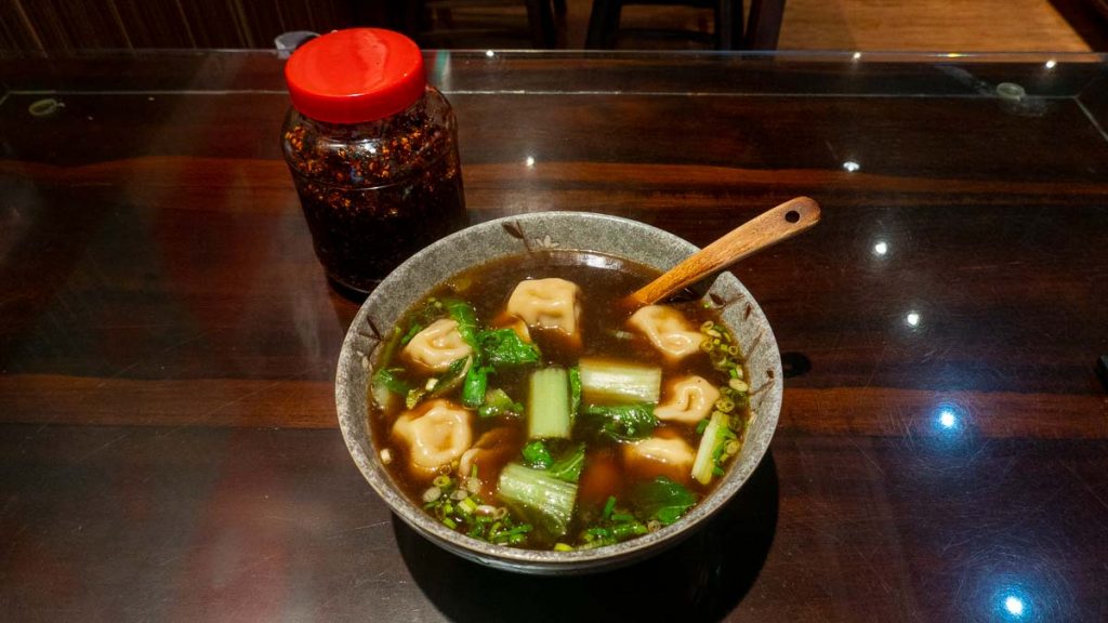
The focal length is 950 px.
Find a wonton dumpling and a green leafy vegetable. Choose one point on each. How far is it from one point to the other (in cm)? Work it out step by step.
Wonton dumpling: at (433, 436), depth ≈ 43.3 cm
Green leafy vegetable: at (618, 382), depth ≈ 46.2 cm
Difference across the image ≈ 8.9 cm
Depth difference = 46.2 - 43.3 = 2.9 cm
Distance = √(difference across the image² + depth difference²) = √(8.9² + 2.9²) = 9.4 cm
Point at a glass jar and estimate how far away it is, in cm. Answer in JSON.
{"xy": [370, 151], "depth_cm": 48.7}
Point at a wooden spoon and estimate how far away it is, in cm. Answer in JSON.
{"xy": [734, 249], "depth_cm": 45.3}
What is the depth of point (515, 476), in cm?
42.2
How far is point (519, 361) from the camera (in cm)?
47.0
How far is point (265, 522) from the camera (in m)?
0.45
